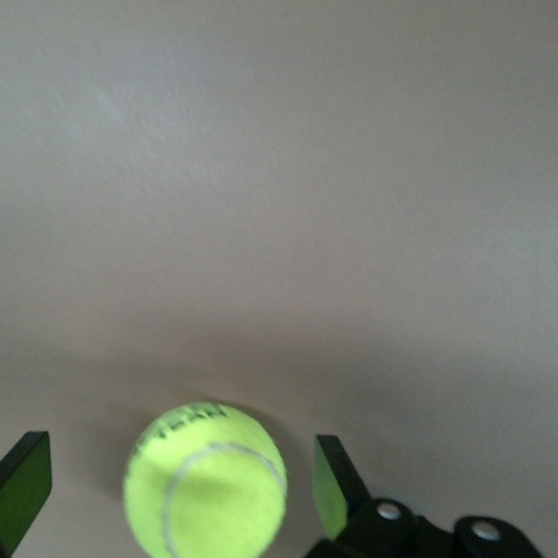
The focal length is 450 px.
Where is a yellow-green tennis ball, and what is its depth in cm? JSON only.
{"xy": [206, 477], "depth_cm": 17.5}
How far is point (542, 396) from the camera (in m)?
0.21
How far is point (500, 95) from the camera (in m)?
0.20
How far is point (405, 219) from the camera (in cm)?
20.8
